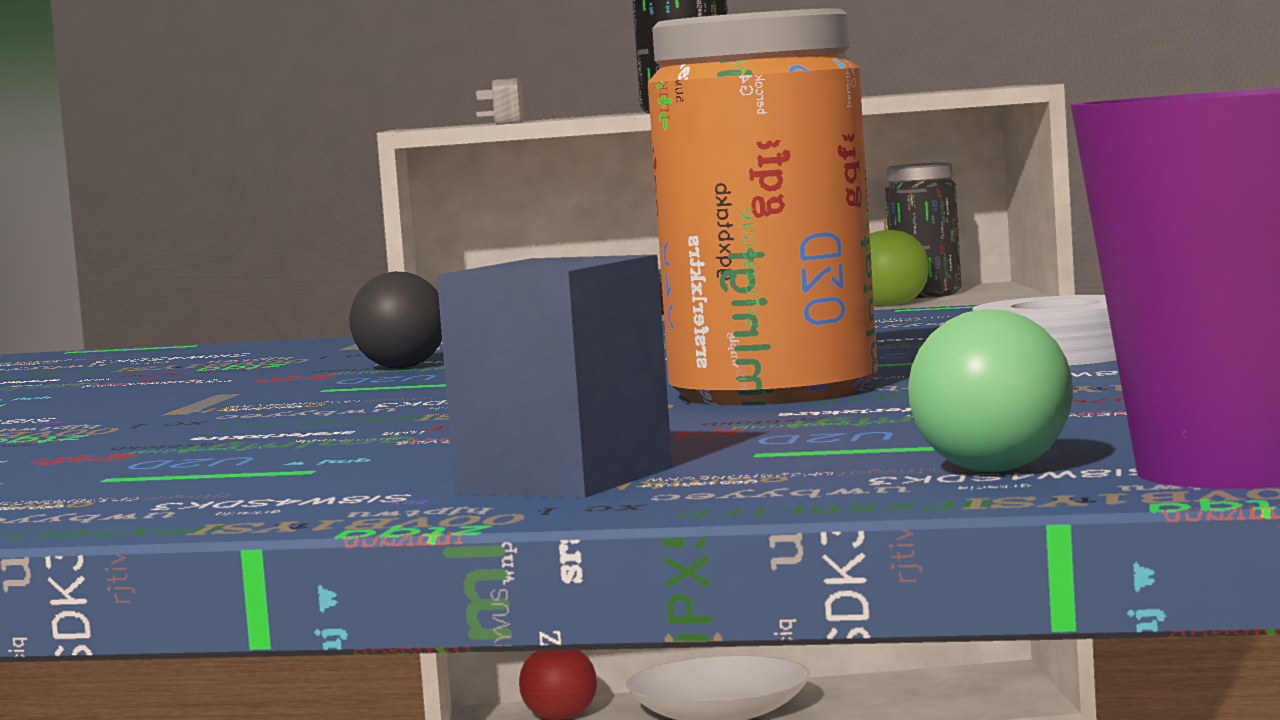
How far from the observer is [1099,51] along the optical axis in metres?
3.837

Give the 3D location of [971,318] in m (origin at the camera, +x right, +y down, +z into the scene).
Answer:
(0.086, -0.011, 0.624)

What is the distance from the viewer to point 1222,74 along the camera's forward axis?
145.59 inches

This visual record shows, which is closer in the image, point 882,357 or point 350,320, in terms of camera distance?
point 882,357

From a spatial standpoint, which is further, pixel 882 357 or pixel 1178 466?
pixel 882 357

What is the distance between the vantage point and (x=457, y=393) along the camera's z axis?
65.5cm

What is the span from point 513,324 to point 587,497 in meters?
0.050

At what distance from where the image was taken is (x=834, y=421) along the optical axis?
0.747m

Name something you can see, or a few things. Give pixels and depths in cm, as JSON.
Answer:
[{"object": "jar", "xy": [762, 207], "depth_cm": 78.4}, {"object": "block", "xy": [555, 375], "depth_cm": 63.8}]

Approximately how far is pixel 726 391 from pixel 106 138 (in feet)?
16.568

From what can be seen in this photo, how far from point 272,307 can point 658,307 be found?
4720 mm

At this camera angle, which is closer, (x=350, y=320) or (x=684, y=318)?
(x=684, y=318)

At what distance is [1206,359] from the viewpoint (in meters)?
0.579

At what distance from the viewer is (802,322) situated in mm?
789

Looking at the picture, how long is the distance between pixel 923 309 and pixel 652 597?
51.3cm

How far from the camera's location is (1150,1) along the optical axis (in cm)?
376.5

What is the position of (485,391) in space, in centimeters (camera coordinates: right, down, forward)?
(-4.2, 0.9, 65.0)

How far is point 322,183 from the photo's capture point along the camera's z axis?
5151mm
